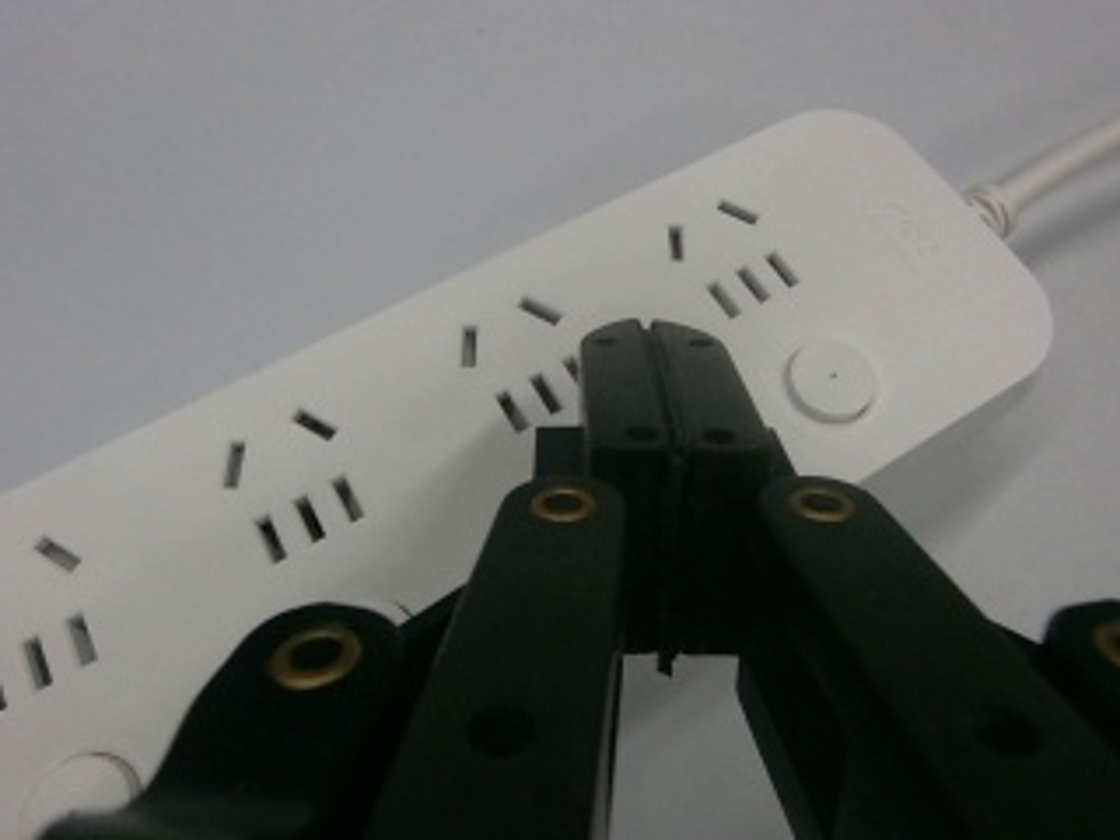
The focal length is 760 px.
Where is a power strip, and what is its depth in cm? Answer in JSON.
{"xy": [376, 474], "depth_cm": 12.1}
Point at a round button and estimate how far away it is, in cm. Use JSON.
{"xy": [831, 379], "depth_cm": 12.9}
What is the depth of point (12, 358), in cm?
16.5
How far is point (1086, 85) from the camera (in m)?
0.200
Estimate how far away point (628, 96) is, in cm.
19.7
